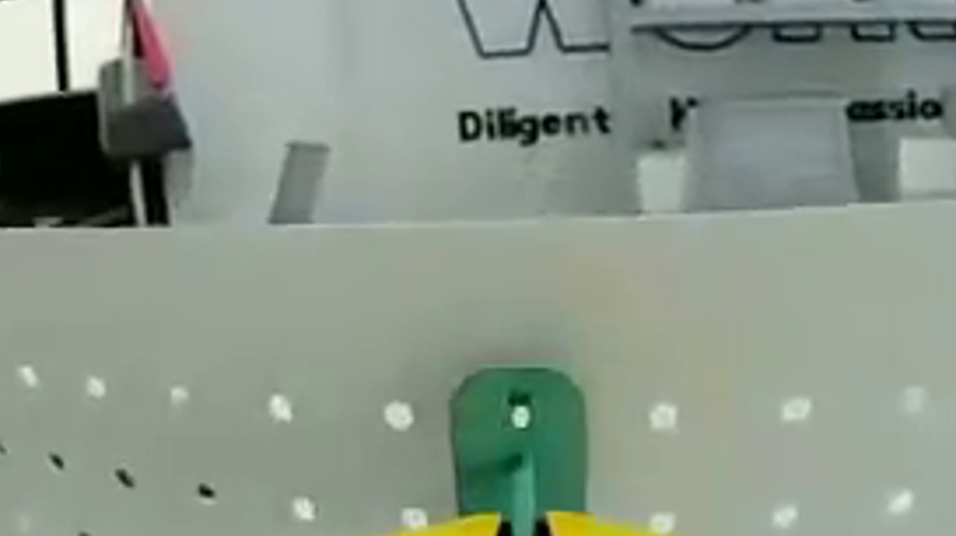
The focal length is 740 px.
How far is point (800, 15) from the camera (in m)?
1.910
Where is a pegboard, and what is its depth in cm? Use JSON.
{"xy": [863, 467], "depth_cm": 13.1}
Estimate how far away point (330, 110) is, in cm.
253.1
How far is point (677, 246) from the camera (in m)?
0.128
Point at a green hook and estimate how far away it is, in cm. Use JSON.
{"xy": [516, 443], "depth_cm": 12.8}
